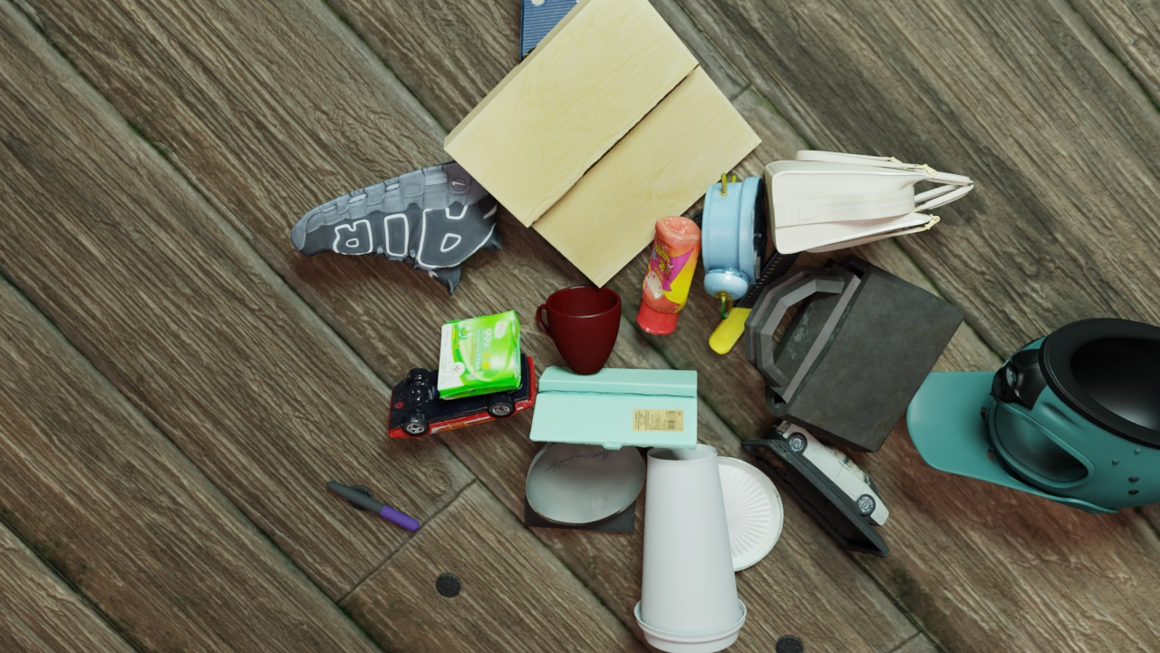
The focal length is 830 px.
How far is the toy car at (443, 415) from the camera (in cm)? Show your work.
Opposite edges: (389, 406), (537, 386)
Actual size across the line of sight ≈ 18.1 cm
Size in pixels = sqrt((537 - 389)^2 + (406 - 386)^2) = 149 px
Depth = focal length * actual size / size in pixels = 830 * 18.1 / 149 = 100.8 cm
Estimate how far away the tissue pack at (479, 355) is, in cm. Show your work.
Opposite edges: (479, 316), (479, 395)
Actual size across the line of sight ≈ 9.4 cm
Size in pixels = 395 - 316 = 79 px
Depth = focal length * actual size / size in pixels = 830 * 9.4 / 79 = 98.8 cm
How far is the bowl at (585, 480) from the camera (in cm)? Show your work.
Opposite edges: (525, 483), (644, 483)
Actual size across the line of sight ≈ 14.5 cm
Size in pixels = 644 - 525 = 119 px
Depth = focal length * actual size / size in pixels = 830 * 14.5 / 119 = 101.1 cm
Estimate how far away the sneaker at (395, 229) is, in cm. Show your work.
Opposite edges: (326, 202), (499, 249)
Actual size across the line of sight ≈ 20.8 cm
Size in pixels = sqrt((499 - 326)^2 + (249 - 202)^2) = 179 px
Depth = focal length * actual size / size in pixels = 830 * 20.8 / 179 = 96.4 cm
